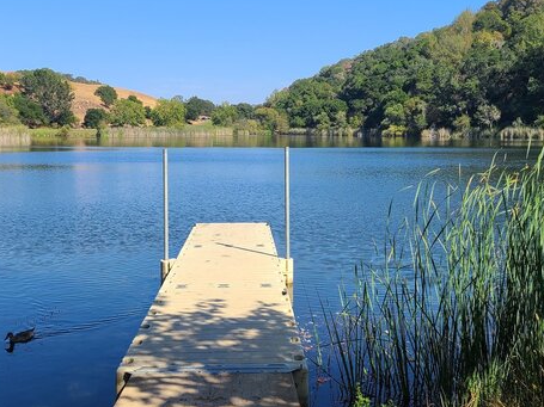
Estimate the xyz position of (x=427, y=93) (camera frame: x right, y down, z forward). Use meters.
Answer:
(18.74, -13.25, 78.68)

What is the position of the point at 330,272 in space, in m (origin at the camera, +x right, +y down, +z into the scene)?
(0.85, 1.00, 9.49)

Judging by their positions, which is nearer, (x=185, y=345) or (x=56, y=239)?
(x=185, y=345)

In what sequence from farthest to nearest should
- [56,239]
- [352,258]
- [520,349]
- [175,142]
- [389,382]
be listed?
[175,142] > [56,239] > [352,258] > [389,382] > [520,349]

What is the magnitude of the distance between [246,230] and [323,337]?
4431 mm

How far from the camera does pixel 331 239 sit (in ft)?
39.6

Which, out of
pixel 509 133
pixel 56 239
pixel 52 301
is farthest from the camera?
pixel 509 133

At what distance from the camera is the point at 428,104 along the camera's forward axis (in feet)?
246

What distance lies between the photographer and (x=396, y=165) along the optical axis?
3041 cm

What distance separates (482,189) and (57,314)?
210 inches

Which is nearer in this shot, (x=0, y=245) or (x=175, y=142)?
(x=0, y=245)

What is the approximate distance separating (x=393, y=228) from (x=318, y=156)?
2647 cm

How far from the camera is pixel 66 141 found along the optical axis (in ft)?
220

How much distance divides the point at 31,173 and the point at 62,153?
16967 millimetres

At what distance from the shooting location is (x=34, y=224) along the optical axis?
14.0 meters

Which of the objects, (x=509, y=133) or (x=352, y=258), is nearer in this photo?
(x=352, y=258)

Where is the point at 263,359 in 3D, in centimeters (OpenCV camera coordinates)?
(-6, 111, 464)

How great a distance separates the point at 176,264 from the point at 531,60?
6226 cm

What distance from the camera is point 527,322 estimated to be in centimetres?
374

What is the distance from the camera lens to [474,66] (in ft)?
233

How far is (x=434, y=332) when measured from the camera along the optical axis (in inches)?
175

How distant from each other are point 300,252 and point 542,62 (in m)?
57.6

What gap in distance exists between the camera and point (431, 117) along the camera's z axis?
74537 mm
